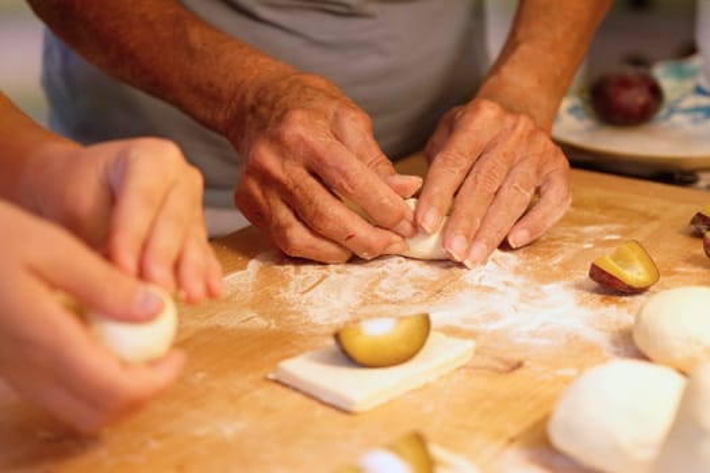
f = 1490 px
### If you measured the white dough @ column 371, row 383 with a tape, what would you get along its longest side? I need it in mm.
Roughly 97 mm at its longest.

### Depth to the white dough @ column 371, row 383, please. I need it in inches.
Roughly 28.2 in from the viewpoint.

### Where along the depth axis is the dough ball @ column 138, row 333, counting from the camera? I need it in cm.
Close to 64.7 cm.

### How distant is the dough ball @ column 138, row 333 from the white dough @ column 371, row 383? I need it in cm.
Best guess: 12.6 cm.

